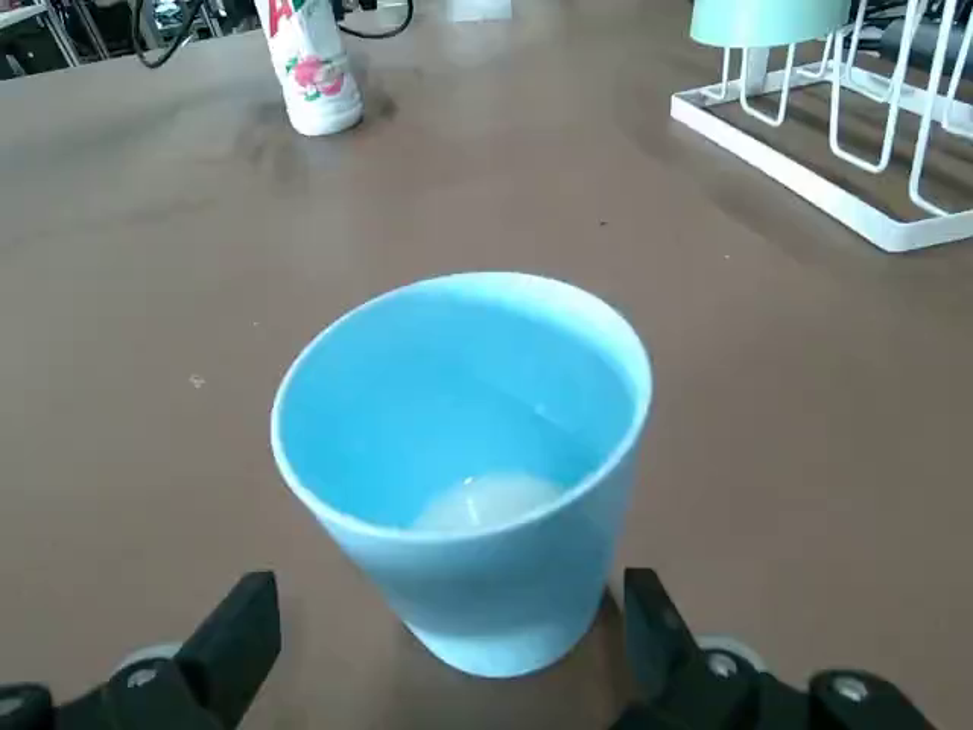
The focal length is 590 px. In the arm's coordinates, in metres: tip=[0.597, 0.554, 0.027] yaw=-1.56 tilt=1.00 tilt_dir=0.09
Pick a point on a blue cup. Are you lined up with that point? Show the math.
Blue cup: at (458, 380)
Spot straight below the gripper: (467, 610)
Gap right in the image ≈ 0.005 m
Gap up in the image ≈ 0.037 m
Image right, in the arm's axes = (cos(yaw), sin(yaw)) = (cos(-1.56), sin(-1.56)) = (0.011, -1.000)
Image up, in the arm's axes = (-sin(yaw), cos(yaw)) = (1.000, 0.011)
Move = gap right × image right + gap up × image up = 0.005 × (0.011, -1.000) + 0.037 × (1.000, 0.011) = (0.037, -0.005) m
New position = tip + move = (0.597, 0.554) + (0.037, -0.005) = (0.634, 0.549) m
Length of the move = √(0.037² + (-0.005)²) = 0.037 m
Lined up (within 0.02 m)? 0.037 ≥ 0.02, so no
